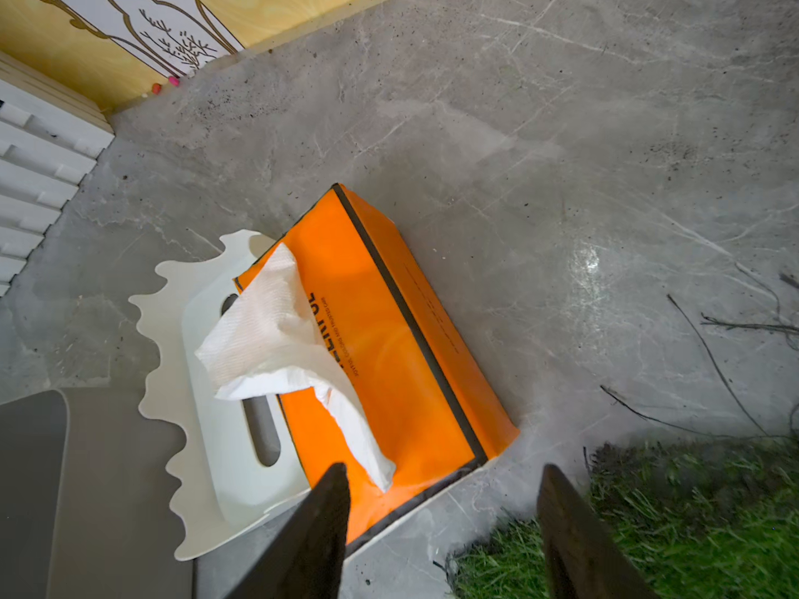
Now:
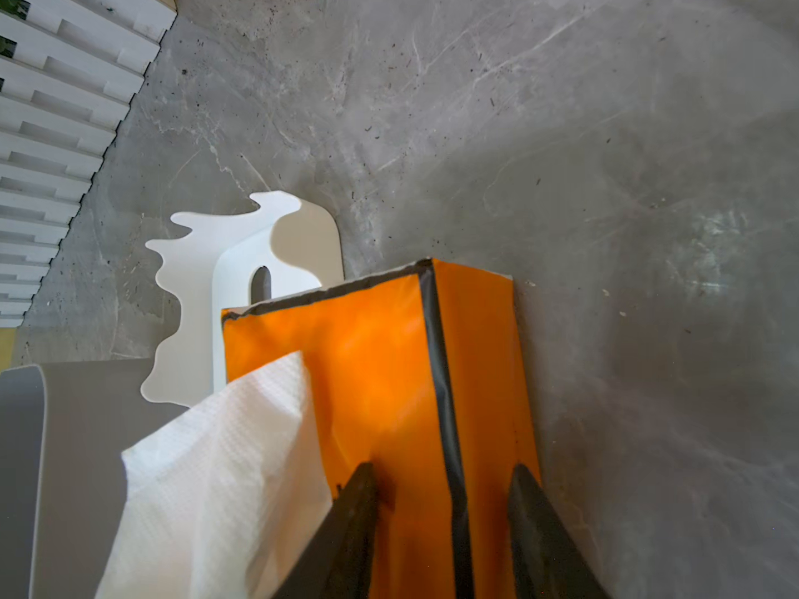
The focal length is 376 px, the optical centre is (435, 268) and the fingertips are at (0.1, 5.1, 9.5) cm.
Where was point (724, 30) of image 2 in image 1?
[464, 123]
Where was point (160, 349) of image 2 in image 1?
[148, 380]
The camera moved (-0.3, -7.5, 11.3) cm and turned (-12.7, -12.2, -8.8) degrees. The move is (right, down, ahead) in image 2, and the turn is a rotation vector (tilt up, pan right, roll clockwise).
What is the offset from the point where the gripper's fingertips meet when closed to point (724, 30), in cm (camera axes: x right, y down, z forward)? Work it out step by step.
Match in image 1: (464, 123)
Lens distortion: small
Corrected for the turn = (464, 123) rotated by (12.7, 12.2, 8.8) degrees = (590, 20)
Disparity in x = 590 − 724 = -134 px
Pixels from centre = 590 − 435 = 155 px
Depth = (focal length × move right − pixels from centre × move ahead) / disparity = (376 × (-0.3) − 155 × 11.3) / (-134) = (-112.8 − 1751.5) / (-134) = -1864.3 / (-134) = 13.9 cm
Right of the camera ≈ 10.7 cm
Down from the camera ≈ -8.3 cm
From the fingertips = (right, down, depth) − fingertips = (10.7, -8.3, 13.9) − (0.1, 5.1, 9.5) = (10.6, -13.4, 4.4) cm
Between the fingers? no
